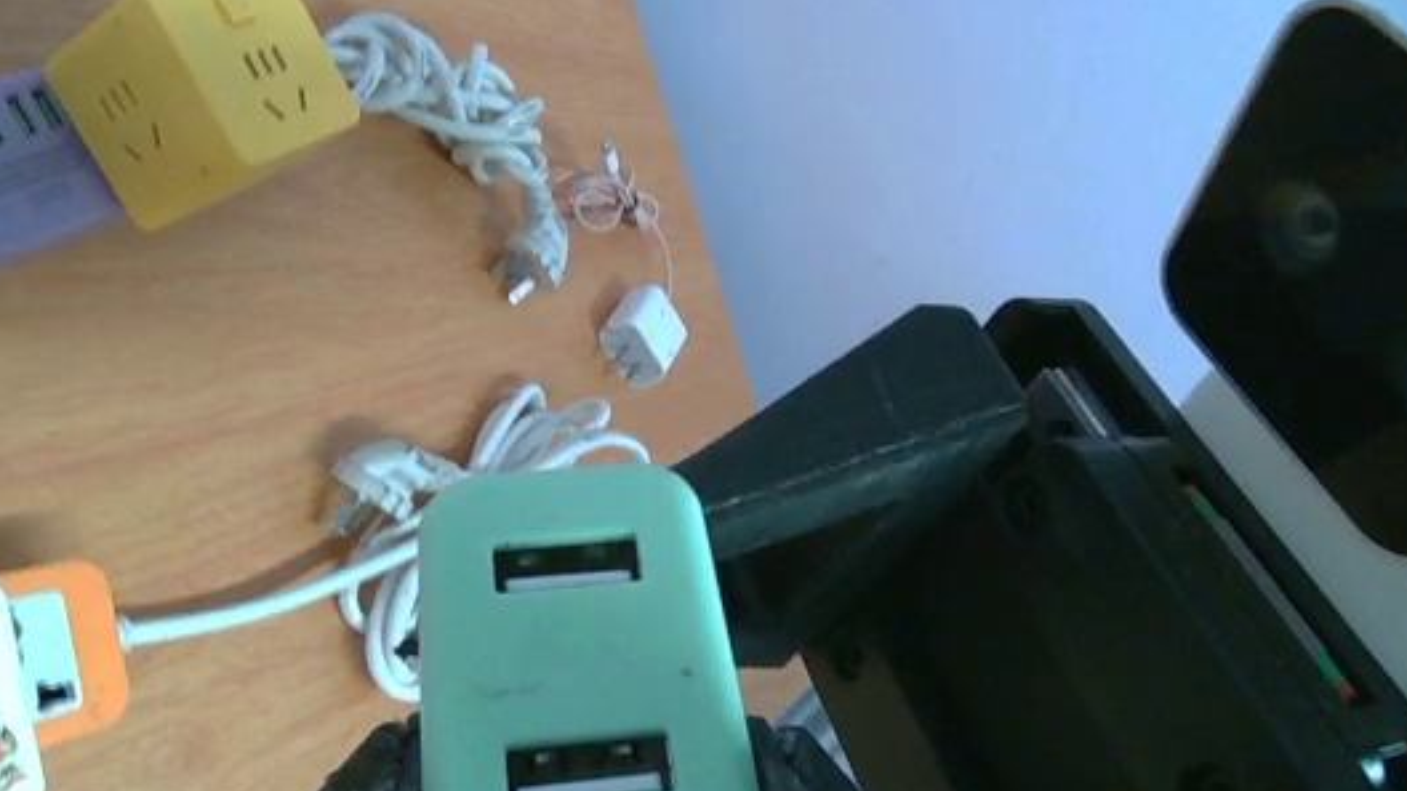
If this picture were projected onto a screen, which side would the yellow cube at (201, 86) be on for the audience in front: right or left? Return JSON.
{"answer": "left"}
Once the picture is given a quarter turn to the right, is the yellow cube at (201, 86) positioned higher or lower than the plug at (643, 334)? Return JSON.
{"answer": "higher"}
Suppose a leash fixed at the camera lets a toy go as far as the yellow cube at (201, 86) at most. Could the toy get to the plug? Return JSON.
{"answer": "no"}
